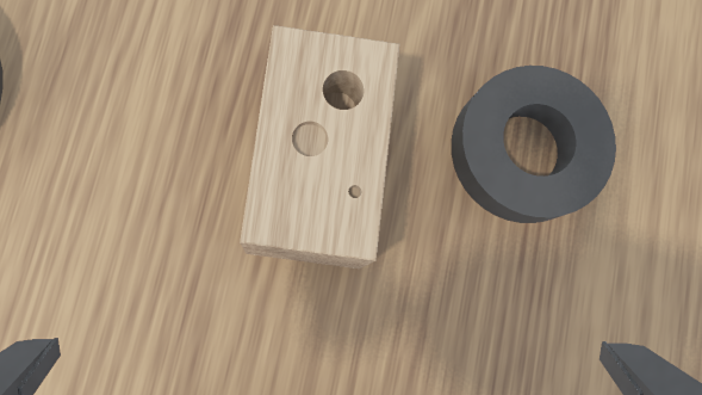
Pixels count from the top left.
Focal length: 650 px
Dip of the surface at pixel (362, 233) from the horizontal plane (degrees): 0°
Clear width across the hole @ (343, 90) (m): 0.016 meters
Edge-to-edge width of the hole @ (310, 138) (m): 0.013 meters
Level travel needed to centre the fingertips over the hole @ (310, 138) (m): 0.069 meters
